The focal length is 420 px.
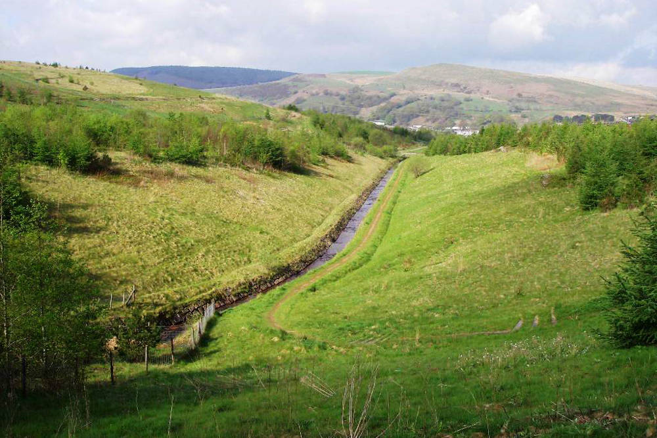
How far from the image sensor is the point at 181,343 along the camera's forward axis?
29328mm

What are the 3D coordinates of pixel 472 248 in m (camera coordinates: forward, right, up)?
(42.41, 14.36, -2.96)

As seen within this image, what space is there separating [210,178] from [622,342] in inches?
2674

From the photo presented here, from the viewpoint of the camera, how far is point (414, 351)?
2347cm

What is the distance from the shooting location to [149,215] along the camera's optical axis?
169 feet

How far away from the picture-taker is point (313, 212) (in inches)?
2872

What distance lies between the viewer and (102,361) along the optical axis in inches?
935

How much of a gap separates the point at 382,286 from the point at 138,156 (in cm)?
5726

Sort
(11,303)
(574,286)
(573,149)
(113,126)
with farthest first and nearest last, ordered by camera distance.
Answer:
(113,126) > (573,149) > (574,286) > (11,303)

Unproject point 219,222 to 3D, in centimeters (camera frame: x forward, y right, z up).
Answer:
(5672, -1455, -53)

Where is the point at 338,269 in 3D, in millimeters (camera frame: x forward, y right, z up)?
(44969, 1081, -5368)

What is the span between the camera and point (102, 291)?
35.0 m

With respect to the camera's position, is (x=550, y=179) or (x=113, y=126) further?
(x=113, y=126)

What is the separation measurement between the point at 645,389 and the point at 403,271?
97.7 feet

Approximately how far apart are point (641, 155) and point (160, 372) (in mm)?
55530

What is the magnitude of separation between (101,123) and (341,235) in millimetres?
48692

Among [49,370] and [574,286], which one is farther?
[574,286]

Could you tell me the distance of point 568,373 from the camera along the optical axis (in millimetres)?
14359

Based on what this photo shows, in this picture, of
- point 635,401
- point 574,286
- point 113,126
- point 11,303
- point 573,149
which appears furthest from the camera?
point 113,126

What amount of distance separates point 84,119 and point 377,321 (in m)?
70.0

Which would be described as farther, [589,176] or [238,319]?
[589,176]

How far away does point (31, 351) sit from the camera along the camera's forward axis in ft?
52.7

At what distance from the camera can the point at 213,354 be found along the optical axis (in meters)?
27.1
